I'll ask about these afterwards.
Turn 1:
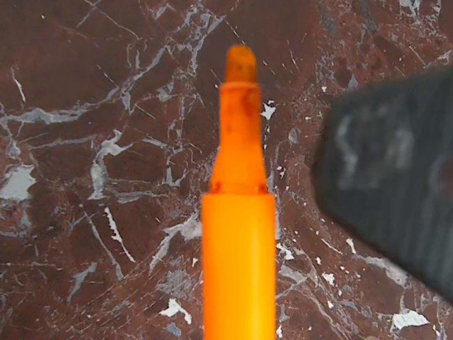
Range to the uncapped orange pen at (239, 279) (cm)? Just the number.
7.6
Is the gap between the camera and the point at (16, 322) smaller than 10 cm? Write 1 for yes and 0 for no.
0
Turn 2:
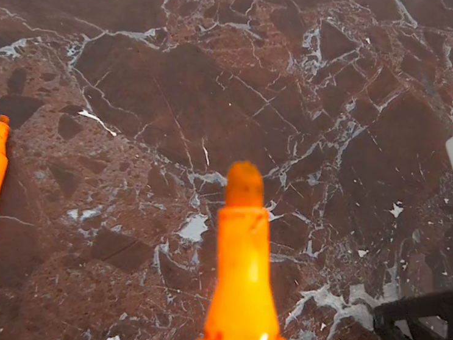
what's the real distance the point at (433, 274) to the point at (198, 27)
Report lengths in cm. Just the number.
25.1
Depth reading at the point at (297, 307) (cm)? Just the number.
24.6
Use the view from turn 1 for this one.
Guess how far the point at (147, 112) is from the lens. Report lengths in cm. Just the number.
25.6
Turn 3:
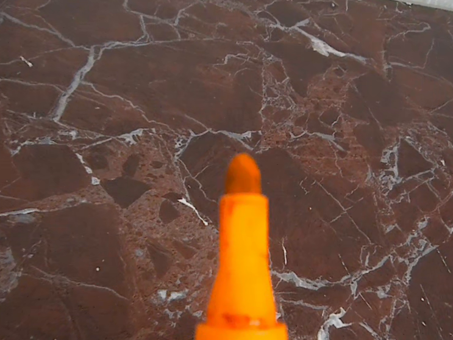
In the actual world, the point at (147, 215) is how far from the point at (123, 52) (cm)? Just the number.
14.8
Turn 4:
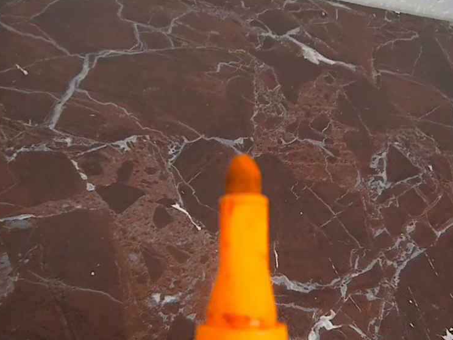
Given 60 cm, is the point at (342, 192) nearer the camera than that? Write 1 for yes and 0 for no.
1
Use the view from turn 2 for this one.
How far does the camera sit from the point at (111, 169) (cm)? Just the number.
26.2
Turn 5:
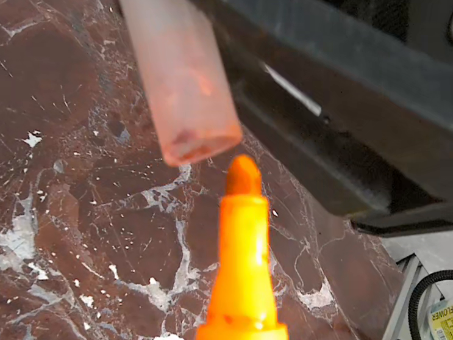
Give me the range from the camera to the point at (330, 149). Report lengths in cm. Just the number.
9.9
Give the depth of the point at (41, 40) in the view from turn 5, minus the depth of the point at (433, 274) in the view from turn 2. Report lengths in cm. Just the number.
6.3
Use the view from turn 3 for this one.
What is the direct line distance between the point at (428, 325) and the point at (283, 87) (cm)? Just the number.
22.9
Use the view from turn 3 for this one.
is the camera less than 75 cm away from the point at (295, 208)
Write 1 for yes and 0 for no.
1
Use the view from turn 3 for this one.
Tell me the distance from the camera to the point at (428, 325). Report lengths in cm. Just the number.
28.9
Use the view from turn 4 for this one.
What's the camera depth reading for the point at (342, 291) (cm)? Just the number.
29.8
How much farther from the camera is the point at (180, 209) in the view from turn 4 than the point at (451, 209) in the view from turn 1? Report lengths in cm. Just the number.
25.2
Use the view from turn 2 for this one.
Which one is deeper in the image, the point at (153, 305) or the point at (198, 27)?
point at (198, 27)
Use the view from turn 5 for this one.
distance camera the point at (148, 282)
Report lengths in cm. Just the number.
28.3
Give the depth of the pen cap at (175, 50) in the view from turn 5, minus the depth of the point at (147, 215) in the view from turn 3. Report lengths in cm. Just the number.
-20.5
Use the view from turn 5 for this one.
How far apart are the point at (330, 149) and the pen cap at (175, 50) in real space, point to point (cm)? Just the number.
4.3
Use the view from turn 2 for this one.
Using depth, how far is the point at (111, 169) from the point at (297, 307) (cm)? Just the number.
14.1
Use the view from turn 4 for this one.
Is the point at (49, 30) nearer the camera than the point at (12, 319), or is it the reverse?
point at (12, 319)
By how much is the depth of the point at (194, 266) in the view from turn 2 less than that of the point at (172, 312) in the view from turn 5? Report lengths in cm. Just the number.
3.8
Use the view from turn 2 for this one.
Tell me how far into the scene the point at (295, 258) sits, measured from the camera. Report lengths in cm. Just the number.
26.3
